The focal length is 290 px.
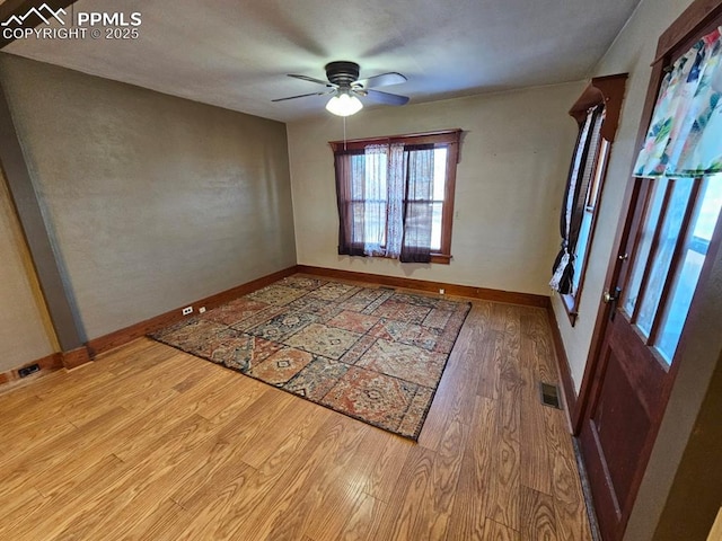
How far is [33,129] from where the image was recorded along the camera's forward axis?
214 cm

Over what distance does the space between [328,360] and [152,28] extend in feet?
8.41

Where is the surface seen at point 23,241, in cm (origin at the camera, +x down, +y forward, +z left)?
(-22, 217, 256)

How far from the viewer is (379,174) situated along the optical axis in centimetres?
392

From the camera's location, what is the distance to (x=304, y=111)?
12.1 ft

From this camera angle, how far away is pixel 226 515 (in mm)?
1332

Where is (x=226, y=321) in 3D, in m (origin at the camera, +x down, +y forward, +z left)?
(0.58, 3.23, 1.52)

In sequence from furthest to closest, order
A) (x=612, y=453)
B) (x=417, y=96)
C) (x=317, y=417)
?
(x=417, y=96) → (x=317, y=417) → (x=612, y=453)

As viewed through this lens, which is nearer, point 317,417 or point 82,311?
point 317,417

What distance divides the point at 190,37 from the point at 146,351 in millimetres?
2567

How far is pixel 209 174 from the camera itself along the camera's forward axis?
3.40 metres

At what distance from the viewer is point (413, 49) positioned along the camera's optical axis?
6.73 feet

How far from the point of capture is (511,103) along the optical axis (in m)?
3.10

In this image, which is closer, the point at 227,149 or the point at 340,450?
the point at 340,450

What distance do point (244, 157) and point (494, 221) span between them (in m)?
3.31

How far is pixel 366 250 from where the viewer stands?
4.31m

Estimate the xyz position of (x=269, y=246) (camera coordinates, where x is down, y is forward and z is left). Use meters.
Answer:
(-0.37, 4.38, 1.40)

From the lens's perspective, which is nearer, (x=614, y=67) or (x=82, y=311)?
(x=614, y=67)

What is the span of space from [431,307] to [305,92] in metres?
2.78

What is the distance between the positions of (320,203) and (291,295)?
5.06 ft

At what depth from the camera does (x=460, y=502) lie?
1.38 metres

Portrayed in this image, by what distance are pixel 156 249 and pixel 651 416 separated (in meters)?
3.78

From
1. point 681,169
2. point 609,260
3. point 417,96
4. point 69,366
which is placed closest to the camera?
point 681,169
